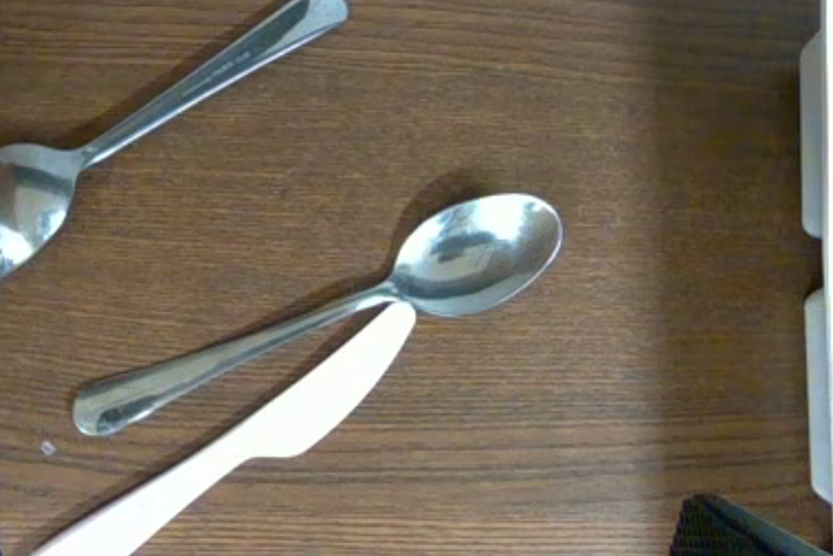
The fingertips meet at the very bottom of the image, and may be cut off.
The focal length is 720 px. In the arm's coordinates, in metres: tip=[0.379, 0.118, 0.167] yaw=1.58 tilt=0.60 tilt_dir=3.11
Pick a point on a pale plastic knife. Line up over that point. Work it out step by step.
Pale plastic knife: at (86, 550)
Spot straight below the gripper: (323, 439)
Error right in the image ≈ -0.087 m
Error up in the image ≈ -0.041 m
Image right, in the arm's axes = (cos(yaw), sin(yaw)) = (cos(1.58), sin(1.58)) = (-0.009, 1.000)
Image up, in the arm's axes = (-sin(yaw), cos(yaw)) = (-1.000, -0.009)
Move = error right × image right + error up × image up = -0.087 × (-0.009, 1.000) + (-0.041) × (-1.000, -0.009) = (0.042, -0.087) m
Goal = tip + move = (0.379, 0.118) + (0.042, -0.087) = (0.421, 0.031) m
Length of the move = √(0.042² + (-0.087)²) = 0.097 m
Already lined up (within 0.02 m)? 0.097 ≥ 0.02, so no
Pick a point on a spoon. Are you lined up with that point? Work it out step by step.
Spoon: at (478, 251)
Spot straight below the gripper: (323, 439)
Error right in the image ≈ 0.060 m
Error up in the image ≈ 0.072 m
Image right, in the arm's axes = (cos(yaw), sin(yaw)) = (cos(1.58), sin(1.58)) = (-0.009, 1.000)
Image up, in the arm's axes = (-sin(yaw), cos(yaw)) = (-1.000, -0.009)
Move = error right × image right + error up × image up = 0.060 × (-0.009, 1.000) + 0.072 × (-1.000, -0.009) = (-0.073, 0.059) m
Goal = tip + move = (0.379, 0.118) + (-0.073, 0.059) = (0.306, 0.177) m
Length of the move = √((-0.073)² + 0.059²) = 0.094 m
Lined up (within 0.02 m)? 0.094 ≥ 0.02, so no
